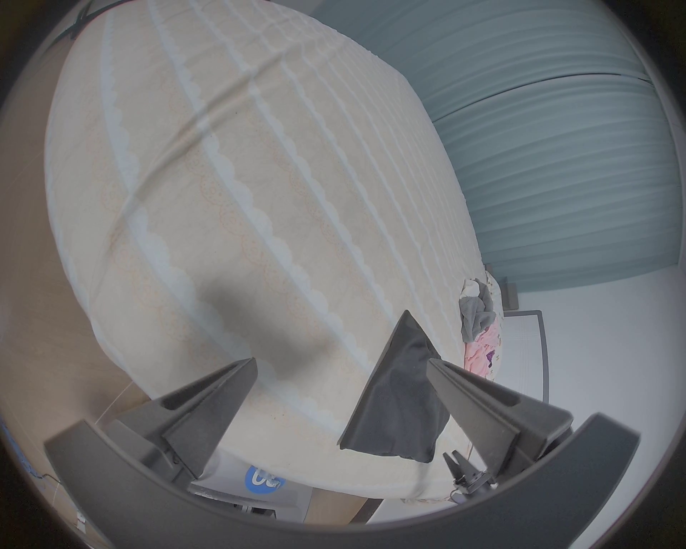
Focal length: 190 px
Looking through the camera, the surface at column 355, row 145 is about 0.243 m away.
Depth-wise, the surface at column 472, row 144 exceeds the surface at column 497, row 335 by 0.401 m.
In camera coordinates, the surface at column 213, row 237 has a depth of 0.113 m.
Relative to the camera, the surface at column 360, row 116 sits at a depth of 0.268 m.
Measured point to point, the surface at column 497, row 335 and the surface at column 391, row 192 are 0.721 m apart.
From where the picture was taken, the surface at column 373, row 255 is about 0.235 m away.
